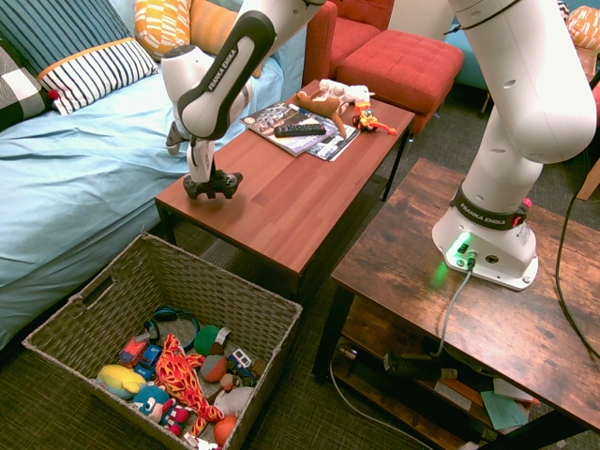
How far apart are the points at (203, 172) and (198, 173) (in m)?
0.012
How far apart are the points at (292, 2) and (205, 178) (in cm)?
39.6
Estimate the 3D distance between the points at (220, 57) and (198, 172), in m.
0.271
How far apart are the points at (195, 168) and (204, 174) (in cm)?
2.4
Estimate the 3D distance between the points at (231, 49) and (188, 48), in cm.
16.8
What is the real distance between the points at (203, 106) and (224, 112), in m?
0.036
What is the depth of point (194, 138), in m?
0.777
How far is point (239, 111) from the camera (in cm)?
70.5
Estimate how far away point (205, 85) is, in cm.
62.0
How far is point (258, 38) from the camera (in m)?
0.562
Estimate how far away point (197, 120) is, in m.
0.653
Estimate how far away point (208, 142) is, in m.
0.853
